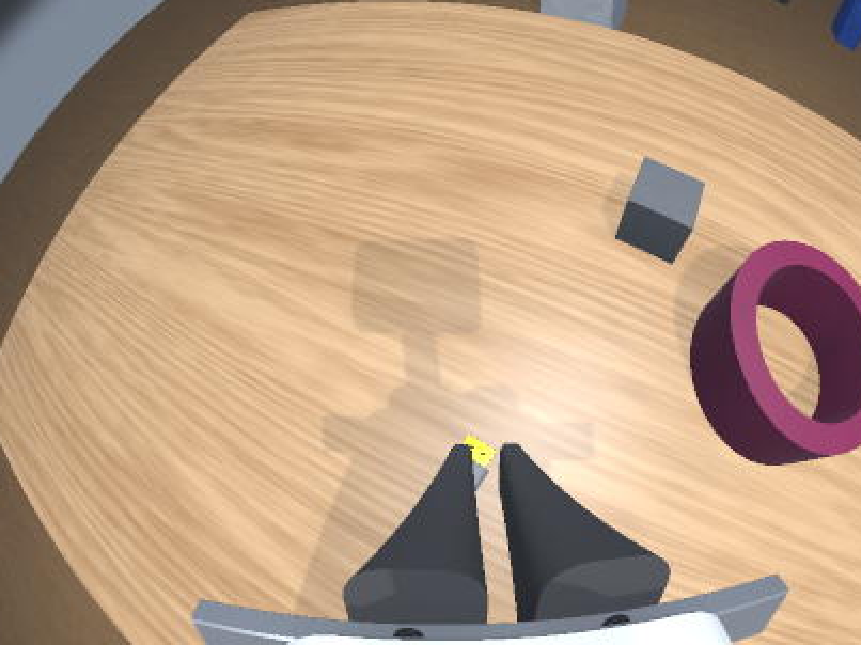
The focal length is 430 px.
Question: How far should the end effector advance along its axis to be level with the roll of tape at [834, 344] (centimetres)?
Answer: About 5.1 centimetres, forward only.

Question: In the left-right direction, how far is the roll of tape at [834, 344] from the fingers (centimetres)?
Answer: Close to 19.6 centimetres to the right.

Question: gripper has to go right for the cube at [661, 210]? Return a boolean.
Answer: True

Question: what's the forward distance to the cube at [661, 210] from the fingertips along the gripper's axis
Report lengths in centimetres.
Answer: About 9.0 centimetres, forward only.

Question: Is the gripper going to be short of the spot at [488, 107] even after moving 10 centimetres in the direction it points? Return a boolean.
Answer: True

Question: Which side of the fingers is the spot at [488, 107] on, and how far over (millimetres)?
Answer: Roughly 17 millimetres to the right for the spot at [488, 107].

